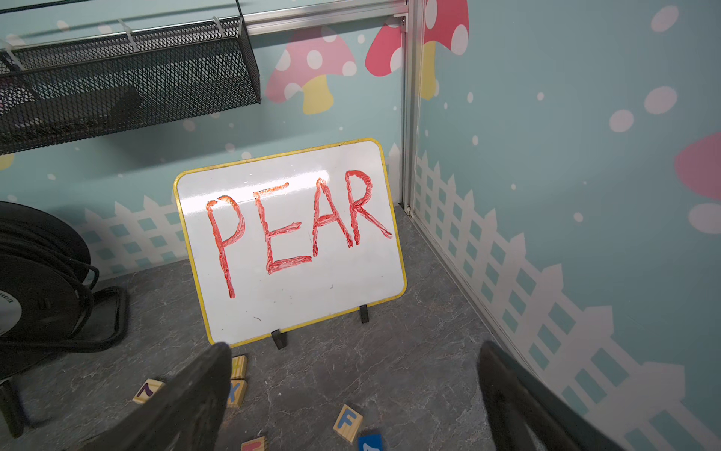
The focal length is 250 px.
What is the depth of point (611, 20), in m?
0.223
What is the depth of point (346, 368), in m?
0.407
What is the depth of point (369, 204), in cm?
46.2
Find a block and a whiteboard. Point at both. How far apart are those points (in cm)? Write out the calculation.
Block: pixel (349, 421), depth ≈ 34.0 cm
Whiteboard: pixel (286, 287), depth ≈ 43.9 cm
Gap across the image ≈ 18.2 cm
Depth gap = 43.9 − 34.0 = 9.9 cm
Total distance = √(gap across the image² + depth gap²) = √(18.2² + 9.9²) = 20.7 cm
